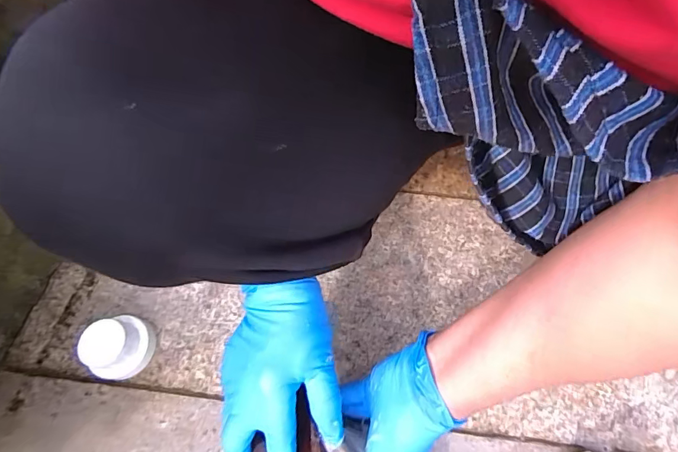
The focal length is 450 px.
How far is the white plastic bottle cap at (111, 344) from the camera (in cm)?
45.2
